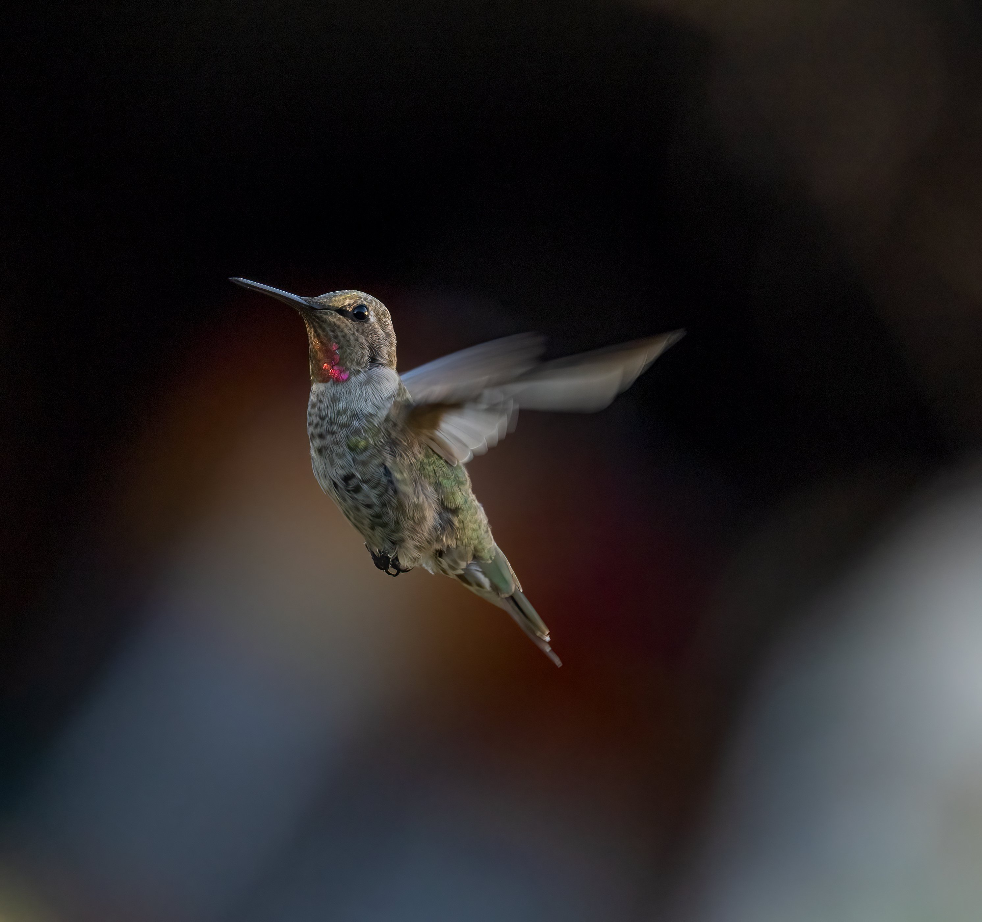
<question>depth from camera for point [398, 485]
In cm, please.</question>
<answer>19.1 centimetres</answer>
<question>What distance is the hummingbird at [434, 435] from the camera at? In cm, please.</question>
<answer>18.4 centimetres</answer>
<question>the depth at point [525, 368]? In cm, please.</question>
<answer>15.1 centimetres</answer>
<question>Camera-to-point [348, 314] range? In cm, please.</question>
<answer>18.8 centimetres</answer>
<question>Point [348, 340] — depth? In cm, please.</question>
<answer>18.9 centimetres</answer>
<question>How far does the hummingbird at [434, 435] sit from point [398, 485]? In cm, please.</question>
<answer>1.4 centimetres</answer>
